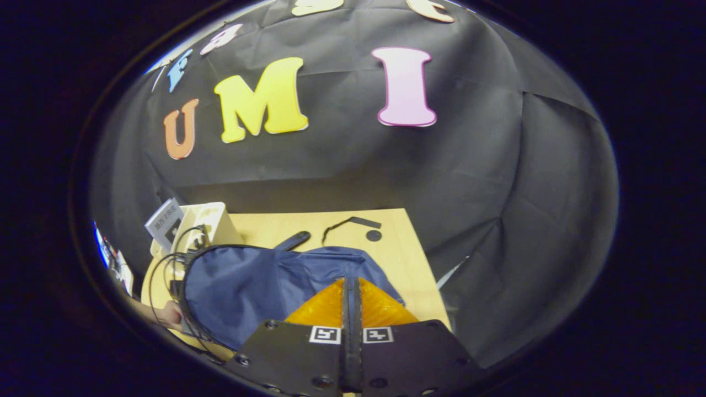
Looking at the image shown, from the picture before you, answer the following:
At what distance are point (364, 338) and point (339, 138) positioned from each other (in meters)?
0.56

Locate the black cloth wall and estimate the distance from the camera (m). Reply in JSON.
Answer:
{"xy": [496, 220], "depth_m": 0.566}

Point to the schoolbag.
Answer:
[248, 284]

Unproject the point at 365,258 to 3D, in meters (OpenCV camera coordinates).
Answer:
(0.041, 0.129, 0.467)

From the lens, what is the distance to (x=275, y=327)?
0.07 m

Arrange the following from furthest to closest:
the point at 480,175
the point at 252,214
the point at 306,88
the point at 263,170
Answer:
the point at 252,214, the point at 263,170, the point at 480,175, the point at 306,88

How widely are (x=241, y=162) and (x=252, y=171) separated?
67mm

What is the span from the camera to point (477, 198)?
548mm

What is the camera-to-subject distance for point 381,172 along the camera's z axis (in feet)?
1.92

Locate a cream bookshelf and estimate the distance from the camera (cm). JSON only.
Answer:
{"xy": [212, 218], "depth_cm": 46.9}

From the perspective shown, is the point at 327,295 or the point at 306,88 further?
the point at 306,88

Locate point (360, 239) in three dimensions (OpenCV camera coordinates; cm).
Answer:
(3.8, 8.9, 61.0)

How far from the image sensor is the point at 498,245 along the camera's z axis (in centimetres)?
54.9

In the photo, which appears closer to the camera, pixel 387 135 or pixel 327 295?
pixel 327 295

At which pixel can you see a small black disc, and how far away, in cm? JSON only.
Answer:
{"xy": [374, 235], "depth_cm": 61.9}

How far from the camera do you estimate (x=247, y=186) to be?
25.69 inches

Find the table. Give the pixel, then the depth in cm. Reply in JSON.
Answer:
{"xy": [408, 259], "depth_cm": 52.2}

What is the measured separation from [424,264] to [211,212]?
28.02 inches

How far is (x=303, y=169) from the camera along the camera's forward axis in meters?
0.59

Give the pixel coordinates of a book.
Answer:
(164,220)

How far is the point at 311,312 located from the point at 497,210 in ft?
2.52

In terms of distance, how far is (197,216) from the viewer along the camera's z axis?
445mm

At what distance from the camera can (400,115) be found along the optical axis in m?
0.43
